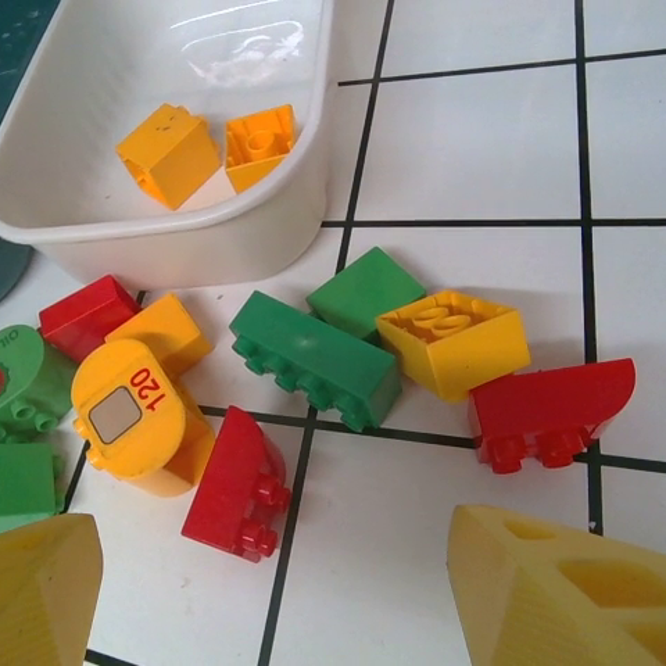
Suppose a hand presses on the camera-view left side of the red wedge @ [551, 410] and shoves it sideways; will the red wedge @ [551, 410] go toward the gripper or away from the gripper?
away from the gripper
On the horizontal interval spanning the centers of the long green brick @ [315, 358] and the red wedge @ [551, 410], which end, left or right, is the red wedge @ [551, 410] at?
right
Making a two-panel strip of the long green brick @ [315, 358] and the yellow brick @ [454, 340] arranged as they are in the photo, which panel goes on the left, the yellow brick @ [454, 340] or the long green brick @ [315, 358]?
the long green brick
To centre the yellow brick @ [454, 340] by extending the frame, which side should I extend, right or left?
right
